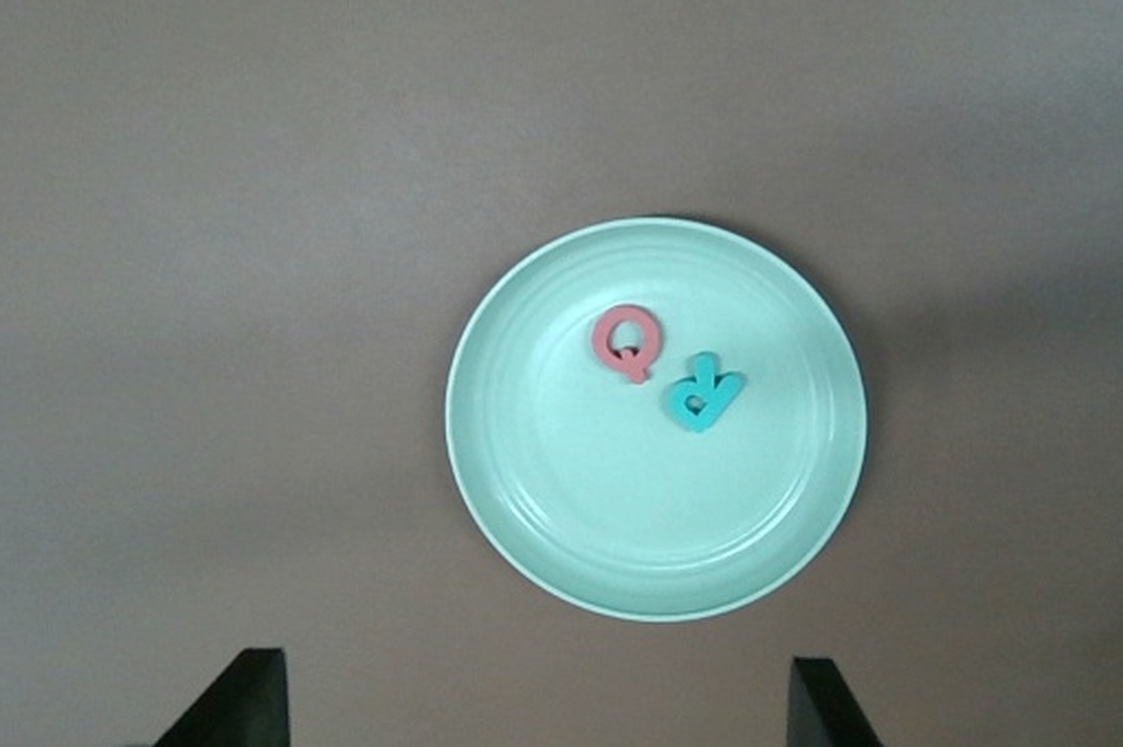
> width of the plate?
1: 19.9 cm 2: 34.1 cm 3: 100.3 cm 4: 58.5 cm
1: 19.9 cm
